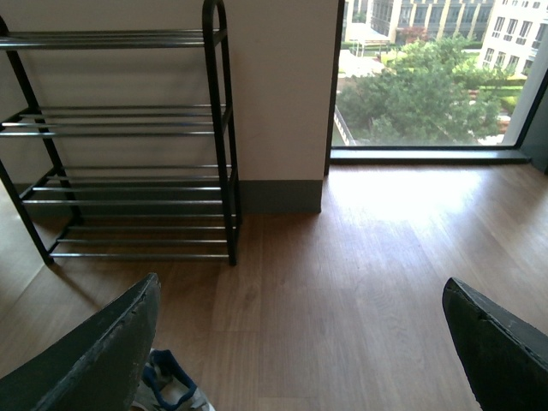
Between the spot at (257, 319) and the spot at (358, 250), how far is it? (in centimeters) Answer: approx. 33.9 cm
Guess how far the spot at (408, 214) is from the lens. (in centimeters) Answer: approx. 104.3 cm
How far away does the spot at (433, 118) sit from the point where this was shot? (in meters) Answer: approx. 1.383 m
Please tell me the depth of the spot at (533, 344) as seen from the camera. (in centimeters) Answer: approx. 7.0 cm
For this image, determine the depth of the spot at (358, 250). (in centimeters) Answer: approx. 90.2 cm
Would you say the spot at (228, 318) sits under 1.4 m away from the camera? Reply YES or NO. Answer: YES
